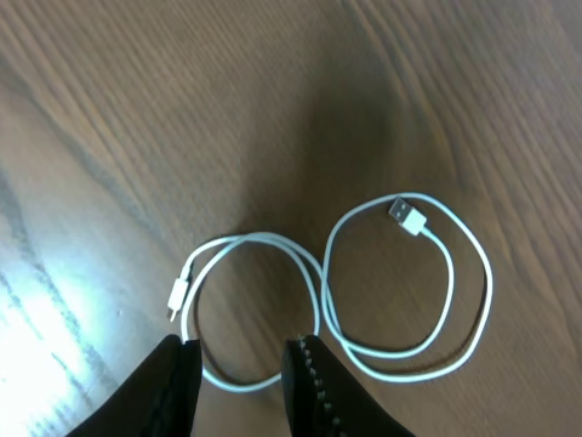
- gripper to the small white plug at (405, 214): go left or go right?
- right
- Would the gripper still be short of the small white plug at (405, 214) after advancing 70 millimeters in the direction it points? (Y/N)
- Y
